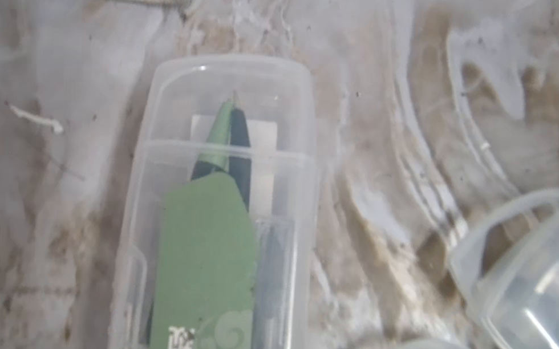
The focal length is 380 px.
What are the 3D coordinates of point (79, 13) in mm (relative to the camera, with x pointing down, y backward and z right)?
(-45, -114, -61)

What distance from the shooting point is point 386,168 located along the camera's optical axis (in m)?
0.121

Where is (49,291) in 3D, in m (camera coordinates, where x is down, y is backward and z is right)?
(0.031, -0.096, -0.065)

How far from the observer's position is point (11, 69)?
107 millimetres

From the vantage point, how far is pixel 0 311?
92mm

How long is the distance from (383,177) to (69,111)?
0.305ft

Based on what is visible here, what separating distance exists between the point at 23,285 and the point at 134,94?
6.1cm

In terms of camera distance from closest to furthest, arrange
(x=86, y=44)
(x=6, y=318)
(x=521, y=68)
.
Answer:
(x=6, y=318), (x=86, y=44), (x=521, y=68)

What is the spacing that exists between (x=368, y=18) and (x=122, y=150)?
82 millimetres

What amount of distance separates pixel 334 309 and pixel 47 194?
0.088 m

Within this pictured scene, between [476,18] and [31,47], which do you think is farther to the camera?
[476,18]

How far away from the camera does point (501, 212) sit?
0.123 m

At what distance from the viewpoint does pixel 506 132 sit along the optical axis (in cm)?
12.9

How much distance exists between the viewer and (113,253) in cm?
10.1

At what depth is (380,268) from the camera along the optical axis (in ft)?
0.373

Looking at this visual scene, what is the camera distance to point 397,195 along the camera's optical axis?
0.119 meters

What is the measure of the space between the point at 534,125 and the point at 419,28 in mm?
42

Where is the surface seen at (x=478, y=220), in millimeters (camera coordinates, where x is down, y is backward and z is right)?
(13, -121, 55)

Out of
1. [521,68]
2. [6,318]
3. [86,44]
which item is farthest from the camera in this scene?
[521,68]

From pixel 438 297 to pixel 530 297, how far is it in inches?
0.80

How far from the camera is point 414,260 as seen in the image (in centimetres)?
11.6

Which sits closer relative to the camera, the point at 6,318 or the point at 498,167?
the point at 6,318
